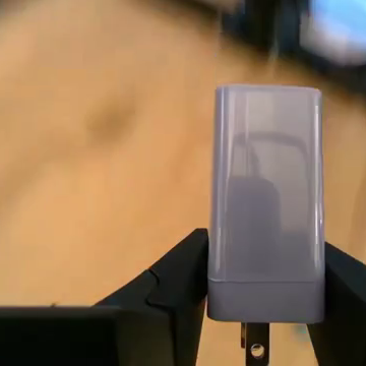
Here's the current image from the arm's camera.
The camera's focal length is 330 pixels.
the lavender block located at column 267, row 183 measured length (metres): 0.057
width of the lavender block located at column 267, row 183 in scene (metres): 0.027
